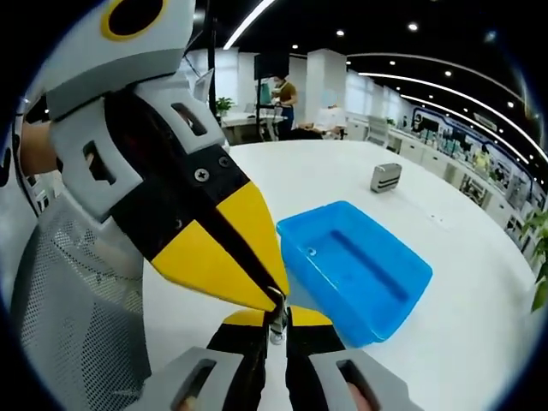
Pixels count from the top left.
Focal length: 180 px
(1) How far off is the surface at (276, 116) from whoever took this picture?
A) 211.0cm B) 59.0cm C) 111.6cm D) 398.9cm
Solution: A
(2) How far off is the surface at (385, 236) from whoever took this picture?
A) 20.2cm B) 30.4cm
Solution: A
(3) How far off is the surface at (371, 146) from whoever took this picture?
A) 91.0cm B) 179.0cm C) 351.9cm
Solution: A
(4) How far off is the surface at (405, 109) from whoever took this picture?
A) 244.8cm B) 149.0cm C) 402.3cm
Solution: C
